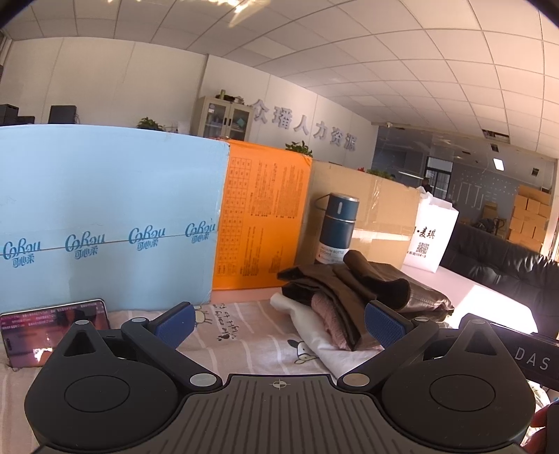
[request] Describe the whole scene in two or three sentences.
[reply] A table covered with a light patterned cloth holds a crumpled dark cloth and a dark cylindrical container, with large light blue and orange panels standing behind it. Black gripper parts fill the bottom of the view. Further back there is a pale wall with decorations, a glass-fronted cabinet and a stack of cardboard boxes.
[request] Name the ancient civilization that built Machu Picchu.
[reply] The Inca
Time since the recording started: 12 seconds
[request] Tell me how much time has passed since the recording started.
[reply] 12 seconds
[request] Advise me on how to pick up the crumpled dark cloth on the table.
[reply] Pinch a raised fold gently and lift it slowly so it doesn't drag other things along.
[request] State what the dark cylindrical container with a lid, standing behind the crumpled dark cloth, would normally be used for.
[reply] Holding or storing something inside
[request] How far is the point seen at (105,217) from where the picture was taken? [mm] Roughly is fine. Spell it out.
[reply] Two hundred fifty-six millimetres
[request] How much deeper does the point at (95,64) sit in the image than the orange box seen at (266,224)? [mm] Roughly is fine. Spell it out.
[reply] One thousand seven hundred sixty-five millimetres
